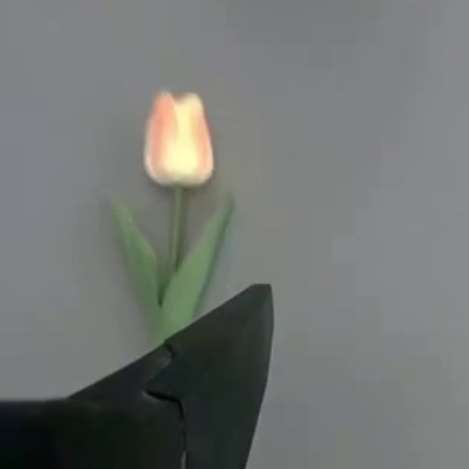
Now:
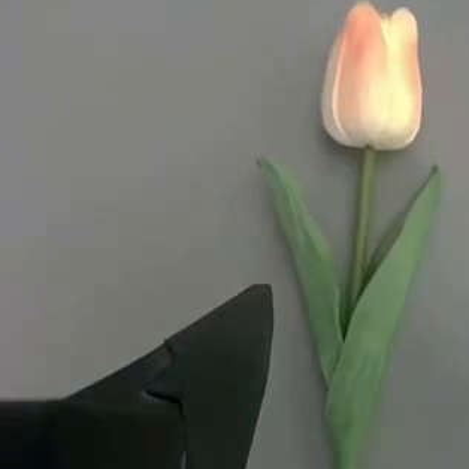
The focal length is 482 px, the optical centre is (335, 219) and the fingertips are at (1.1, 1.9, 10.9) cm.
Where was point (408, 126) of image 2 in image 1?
[199, 169]
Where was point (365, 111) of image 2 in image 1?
[168, 162]
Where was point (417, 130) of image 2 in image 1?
[210, 173]
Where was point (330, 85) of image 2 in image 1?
[147, 147]
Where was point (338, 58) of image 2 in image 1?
[150, 129]
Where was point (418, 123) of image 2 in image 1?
[210, 168]
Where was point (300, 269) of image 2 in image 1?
[131, 267]
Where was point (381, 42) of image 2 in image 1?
[175, 118]
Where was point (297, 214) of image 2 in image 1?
[127, 228]
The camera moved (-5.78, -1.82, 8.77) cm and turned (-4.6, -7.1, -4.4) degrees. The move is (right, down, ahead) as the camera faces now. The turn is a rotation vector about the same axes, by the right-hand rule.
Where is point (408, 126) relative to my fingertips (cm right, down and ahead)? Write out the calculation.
Same point in image 1: (199, 169)
Lens distortion: small
Corrected for the turn = (199, 169) rotated by (4.6, 7.1, 4.4) degrees = (266, 123)
Disparity in x = 266 - 408 = -142 px
Pixels from centre = 266 - 335 = -69 px
Depth = (focal length * move right - pixels from centre * move ahead) / disparity = (482 * (-5.78) - (-69) * 8.77) / (-142) = (-2785.96 - (-605.13)) / (-142) = -2180.83 / (-142) = 15.4 cm
Right of the camera = (x - centre x) * depth / focal length = (408 - 335) * 15.4 / 482 = 2.3 cm
Down from the camera = (y - centre y) * depth / focal length = (126 - 219) * 15.4 / 482 = -3.0 cm
From the fingertips = (right, down, depth) - fingertips = (2.3, -3.0, 15.4) - (1.1, 1.9, 10.9) = (1.2, -4.9, 4.5) cm
Between the fingers? no
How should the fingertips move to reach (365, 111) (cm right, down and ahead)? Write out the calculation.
Same point in image 1: (168, 162)
Lens distortion: small
Corrected for the turn = (168, 162) rotated by (4.6, 7.1, 4.4) degrees = (237, 115)
Disparity in x = 237 - 365 = -128 px
Pixels from centre = 237 - 335 = -98 px
Depth = (focal length * move right - pixels from centre * move ahead) / disparity = (482 * (-5.78) - (-98) * 8.77) / (-128) = (-2785.96 - (-859.46)) / (-128) = -1926.5 / (-128) = 15.1 cm
Right of the camera = (x - centre x) * depth / focal length = (365 - 335) * 15.1 / 482 = 0.9 cm
Down from the camera = (y - centre y) * depth / focal length = (111 - 219) * 15.1 / 482 = -3.4 cm
From the fingertips = (right, down, depth) - fingertips = (0.9, -3.4, 15.1) - (1.1, 1.9, 10.9) = (-0.2, -5.3, 4.2) cm
Between the fingers? no
